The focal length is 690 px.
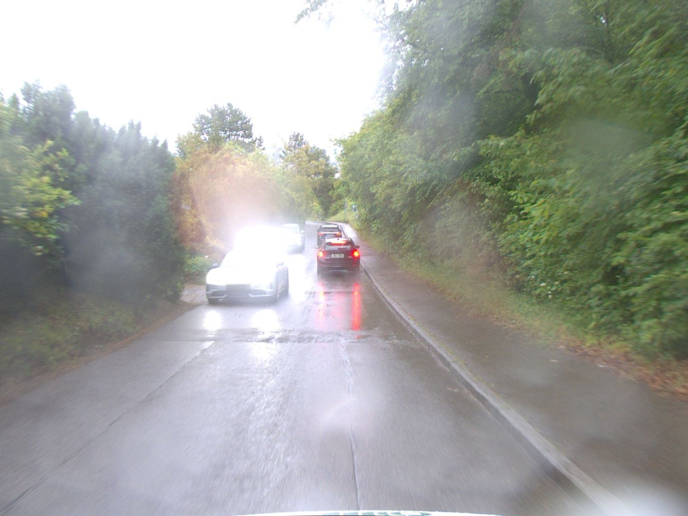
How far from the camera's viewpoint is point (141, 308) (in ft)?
45.1

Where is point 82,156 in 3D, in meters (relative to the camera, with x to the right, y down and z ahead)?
(-4.20, -1.56, 11.12)

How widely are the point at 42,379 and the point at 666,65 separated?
829 centimetres

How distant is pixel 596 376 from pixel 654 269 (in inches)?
48.8

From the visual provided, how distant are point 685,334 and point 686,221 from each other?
1176mm

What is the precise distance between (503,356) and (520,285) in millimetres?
6010

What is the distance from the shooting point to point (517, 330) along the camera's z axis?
11.3 meters

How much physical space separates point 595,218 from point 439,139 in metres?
10.7

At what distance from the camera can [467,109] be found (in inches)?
757

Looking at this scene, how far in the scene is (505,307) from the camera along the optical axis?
13.4m

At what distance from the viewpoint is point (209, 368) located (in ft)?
30.4

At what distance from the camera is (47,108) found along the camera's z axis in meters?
10.3

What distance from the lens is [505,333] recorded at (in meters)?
11.3

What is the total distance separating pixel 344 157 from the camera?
31.3 m

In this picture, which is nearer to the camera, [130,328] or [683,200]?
[683,200]

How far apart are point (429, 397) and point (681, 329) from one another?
8.98ft

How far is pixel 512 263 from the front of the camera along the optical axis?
14740 mm

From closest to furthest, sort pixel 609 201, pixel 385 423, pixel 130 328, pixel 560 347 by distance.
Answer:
pixel 385 423, pixel 609 201, pixel 560 347, pixel 130 328

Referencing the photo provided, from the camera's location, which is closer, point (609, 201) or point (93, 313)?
point (609, 201)

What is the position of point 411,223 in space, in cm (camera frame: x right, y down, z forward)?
(250, -121, 2573)

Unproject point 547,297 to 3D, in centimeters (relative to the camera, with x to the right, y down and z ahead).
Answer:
(331, 62, 1132)

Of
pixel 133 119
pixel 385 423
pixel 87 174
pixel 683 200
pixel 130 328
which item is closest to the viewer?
pixel 385 423

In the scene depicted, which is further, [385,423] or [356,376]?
[356,376]
